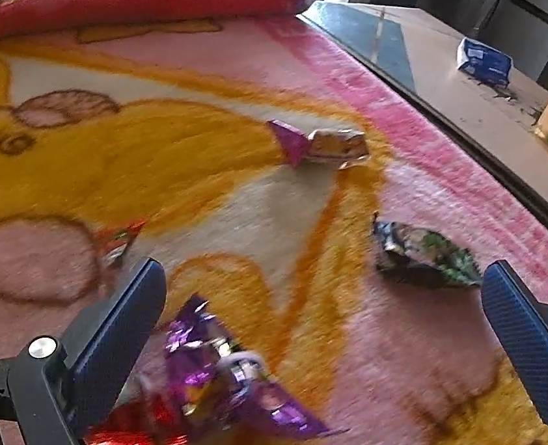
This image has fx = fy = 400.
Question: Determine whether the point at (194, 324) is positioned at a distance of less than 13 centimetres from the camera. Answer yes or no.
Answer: no

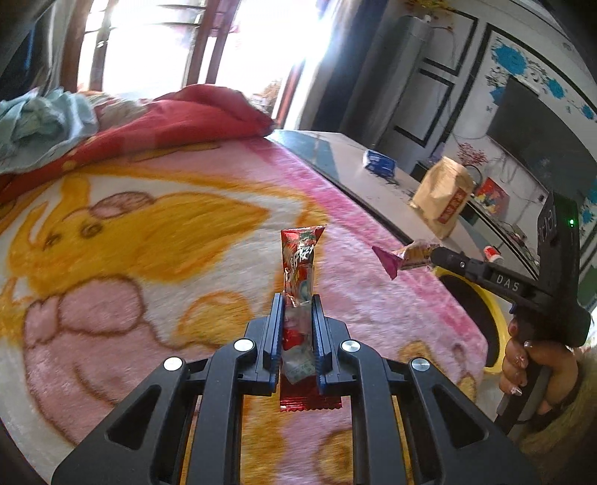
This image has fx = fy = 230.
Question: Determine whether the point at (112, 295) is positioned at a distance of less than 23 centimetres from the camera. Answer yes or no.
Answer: yes

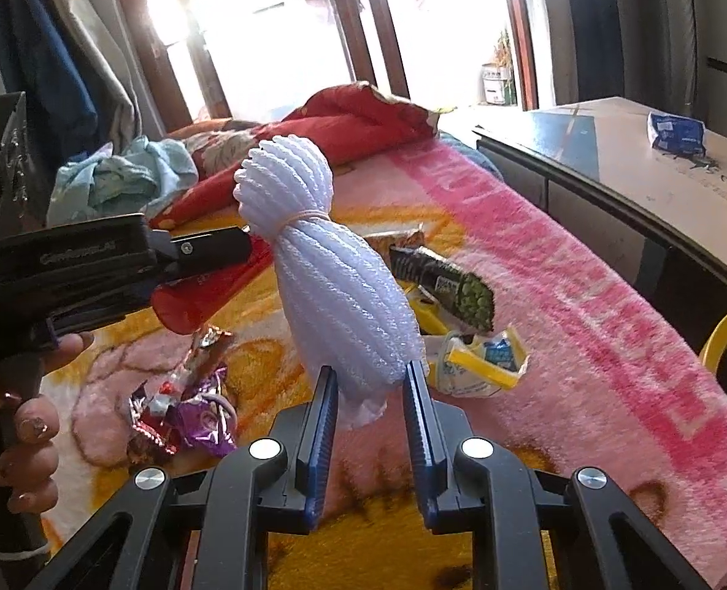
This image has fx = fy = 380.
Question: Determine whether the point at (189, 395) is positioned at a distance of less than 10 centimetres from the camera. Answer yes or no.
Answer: no

